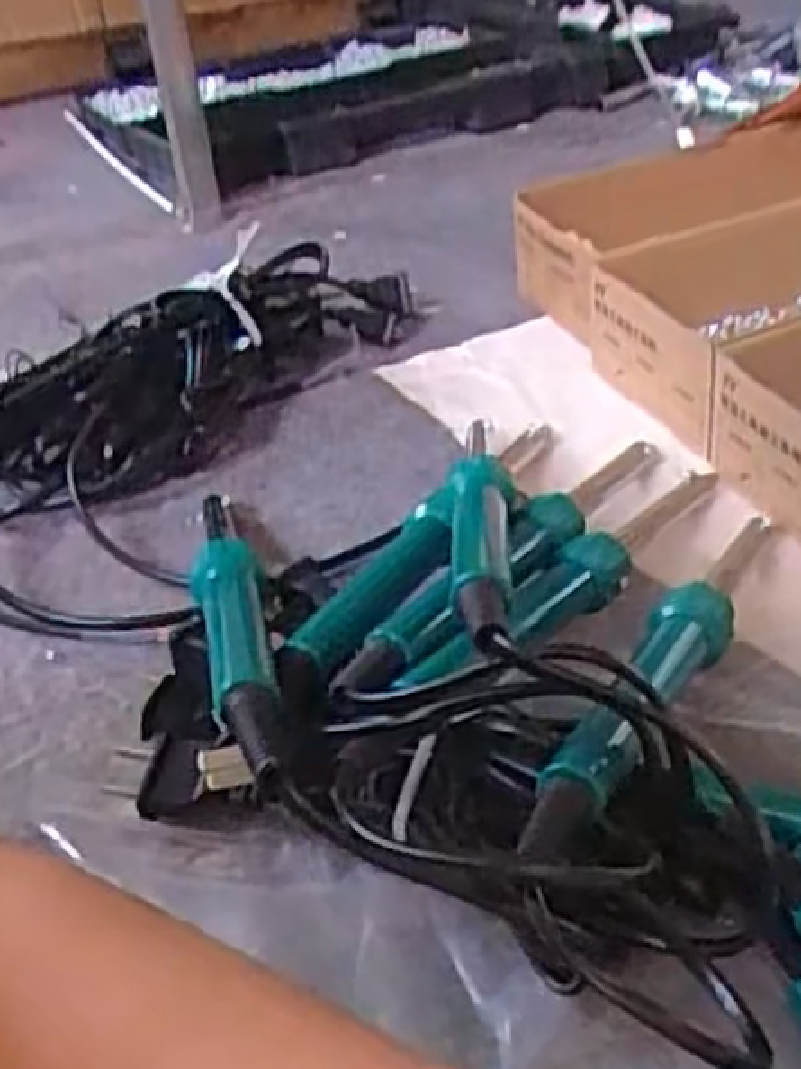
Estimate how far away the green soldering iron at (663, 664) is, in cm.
36.3
